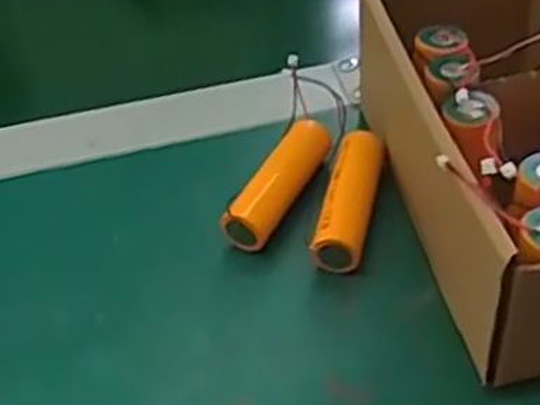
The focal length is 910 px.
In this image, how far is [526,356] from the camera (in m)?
0.336

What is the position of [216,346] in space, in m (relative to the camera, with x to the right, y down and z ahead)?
(-0.022, 0.060, 0.374)

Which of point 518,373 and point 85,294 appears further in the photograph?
point 85,294

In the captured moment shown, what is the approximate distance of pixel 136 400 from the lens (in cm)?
36.0

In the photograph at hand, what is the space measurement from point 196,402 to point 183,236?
0.300 feet

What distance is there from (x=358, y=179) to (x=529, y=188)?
10.1 centimetres

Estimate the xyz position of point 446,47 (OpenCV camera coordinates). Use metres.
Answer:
(0.074, -0.065, 0.383)

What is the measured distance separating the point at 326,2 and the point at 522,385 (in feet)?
2.313

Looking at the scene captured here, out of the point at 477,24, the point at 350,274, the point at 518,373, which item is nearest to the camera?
the point at 518,373

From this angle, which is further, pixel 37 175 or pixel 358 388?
pixel 37 175

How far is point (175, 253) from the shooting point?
1.354ft

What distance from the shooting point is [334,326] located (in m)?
0.377

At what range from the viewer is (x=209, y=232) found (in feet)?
1.367

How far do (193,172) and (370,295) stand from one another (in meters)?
0.116

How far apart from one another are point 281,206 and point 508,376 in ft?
0.412

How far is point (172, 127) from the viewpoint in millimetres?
473

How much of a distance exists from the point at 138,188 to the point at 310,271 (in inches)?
3.92

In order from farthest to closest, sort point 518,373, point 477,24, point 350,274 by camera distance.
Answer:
point 477,24 > point 350,274 > point 518,373

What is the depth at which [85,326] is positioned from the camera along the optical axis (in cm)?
39.1

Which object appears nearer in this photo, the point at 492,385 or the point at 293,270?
the point at 492,385

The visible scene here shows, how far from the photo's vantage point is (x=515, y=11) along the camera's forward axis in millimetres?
437

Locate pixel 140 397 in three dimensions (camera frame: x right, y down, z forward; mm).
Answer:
(-52, 78, 360)

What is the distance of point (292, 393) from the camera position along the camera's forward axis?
356 mm
